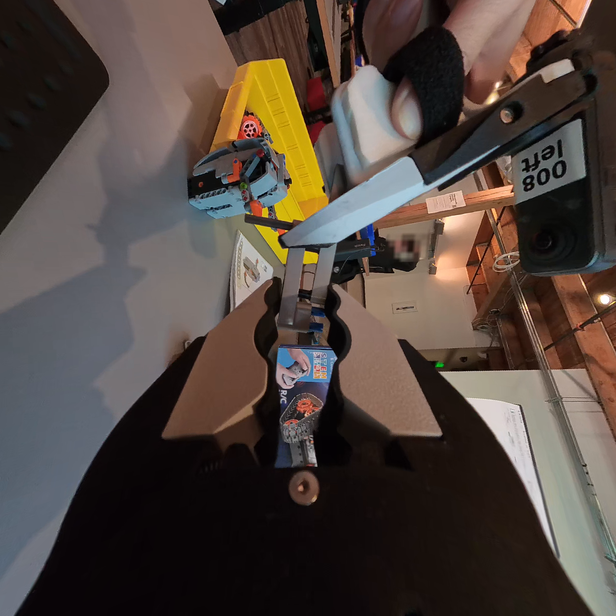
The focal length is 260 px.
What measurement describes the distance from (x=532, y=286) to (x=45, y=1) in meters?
6.32

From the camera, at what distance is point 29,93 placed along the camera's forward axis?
0.549ft

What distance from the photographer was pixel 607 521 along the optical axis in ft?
9.77

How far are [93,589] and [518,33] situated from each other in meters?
0.23

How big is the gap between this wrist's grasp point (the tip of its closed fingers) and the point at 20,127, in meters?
0.20

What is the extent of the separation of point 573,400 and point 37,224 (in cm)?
537.3

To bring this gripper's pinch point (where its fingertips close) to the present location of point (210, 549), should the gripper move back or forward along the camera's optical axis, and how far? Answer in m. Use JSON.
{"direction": "back", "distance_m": 0.110}

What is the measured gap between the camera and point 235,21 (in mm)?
1221

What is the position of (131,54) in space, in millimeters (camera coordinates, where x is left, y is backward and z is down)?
(183, -267, -263)

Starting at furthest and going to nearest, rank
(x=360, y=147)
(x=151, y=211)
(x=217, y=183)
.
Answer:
(x=217, y=183) > (x=151, y=211) > (x=360, y=147)

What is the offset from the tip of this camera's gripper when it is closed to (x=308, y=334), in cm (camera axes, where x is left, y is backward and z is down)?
(-0.2, -56.3, 8.7)

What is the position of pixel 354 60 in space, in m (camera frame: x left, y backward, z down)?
(-0.638, -3.579, -3.427)

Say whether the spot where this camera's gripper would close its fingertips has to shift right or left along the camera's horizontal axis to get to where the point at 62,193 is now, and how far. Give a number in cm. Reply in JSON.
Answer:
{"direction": "left", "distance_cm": 18.6}

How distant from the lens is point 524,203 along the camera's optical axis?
0.533ft

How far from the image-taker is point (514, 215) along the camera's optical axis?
189.40 inches

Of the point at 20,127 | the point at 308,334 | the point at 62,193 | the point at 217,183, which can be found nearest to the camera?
the point at 20,127

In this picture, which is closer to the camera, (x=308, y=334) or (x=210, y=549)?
(x=210, y=549)

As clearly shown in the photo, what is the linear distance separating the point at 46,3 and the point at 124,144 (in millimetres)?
89

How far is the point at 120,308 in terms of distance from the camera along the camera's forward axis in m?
0.23

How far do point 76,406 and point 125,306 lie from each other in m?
0.09

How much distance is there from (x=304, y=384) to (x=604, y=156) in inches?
16.35

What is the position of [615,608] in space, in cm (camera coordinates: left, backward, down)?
(-328.3, -275.6, 320.7)

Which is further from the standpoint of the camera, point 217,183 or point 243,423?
point 217,183

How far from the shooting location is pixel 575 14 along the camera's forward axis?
3235 millimetres

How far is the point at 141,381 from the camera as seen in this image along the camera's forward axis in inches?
9.56

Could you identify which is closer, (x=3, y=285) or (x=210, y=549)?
(x=210, y=549)

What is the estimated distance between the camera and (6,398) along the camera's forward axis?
15.9 centimetres
